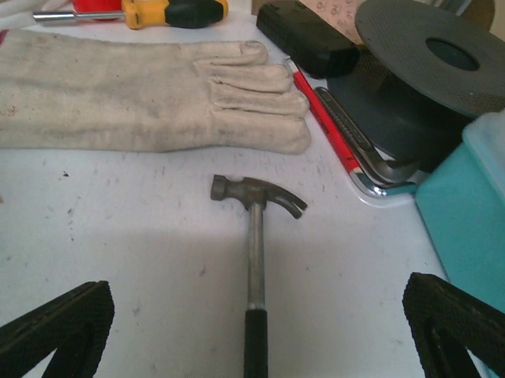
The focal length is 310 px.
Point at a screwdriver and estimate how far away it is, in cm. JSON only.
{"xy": [140, 13], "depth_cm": 29.2}
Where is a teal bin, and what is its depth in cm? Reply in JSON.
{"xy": [460, 201], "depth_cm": 20.4}
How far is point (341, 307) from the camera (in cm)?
18.6
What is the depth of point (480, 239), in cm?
18.8
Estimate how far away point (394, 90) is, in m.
0.313
